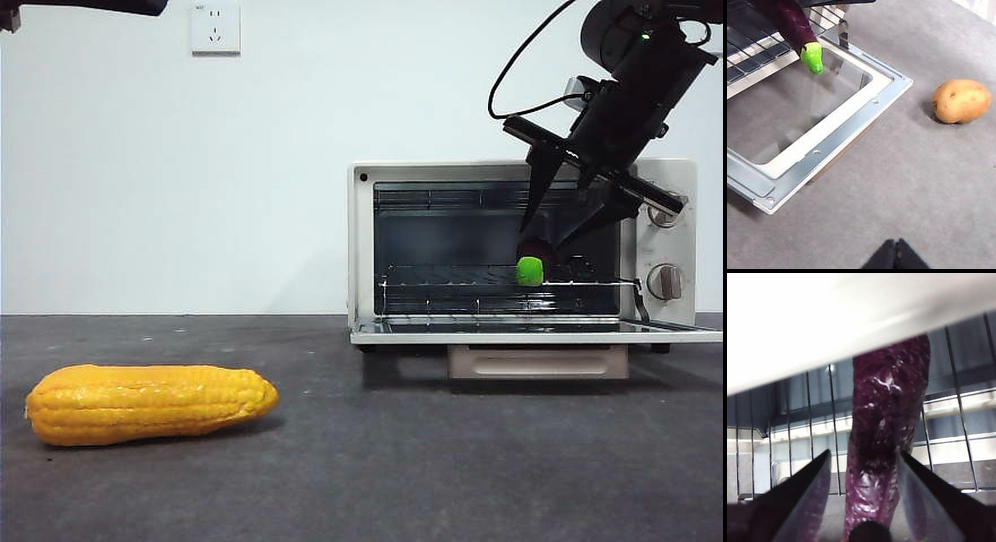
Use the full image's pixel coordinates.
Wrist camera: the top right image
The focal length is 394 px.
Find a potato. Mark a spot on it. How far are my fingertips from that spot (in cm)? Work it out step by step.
Where the fingertips would meet: pixel (897, 267), depth ≈ 12.3 cm
Potato: pixel (961, 101), depth ≈ 55.2 cm
Ahead = object depth - fingertip depth = 55.2 - 12.3 = 42.9 cm
Right of the fingertips ≈ 9.3 cm
Down from the fingertips ≈ -13.0 cm
Distance = √(ahead² + right² + down²) = √(42.9² + 9.3² + (-13.0)²) = 45.8 cm
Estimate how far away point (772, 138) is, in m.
0.457
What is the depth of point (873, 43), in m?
0.661
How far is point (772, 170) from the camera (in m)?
0.375
